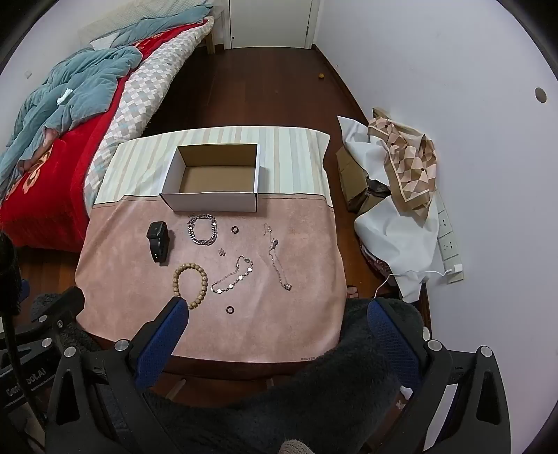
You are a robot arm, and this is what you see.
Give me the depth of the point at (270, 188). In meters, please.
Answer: 0.442
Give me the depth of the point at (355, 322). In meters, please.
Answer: 0.349
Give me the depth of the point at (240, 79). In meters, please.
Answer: 1.302
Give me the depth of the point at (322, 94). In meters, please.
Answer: 1.281
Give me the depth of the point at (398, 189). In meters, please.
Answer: 0.710
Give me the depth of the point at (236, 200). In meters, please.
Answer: 0.376
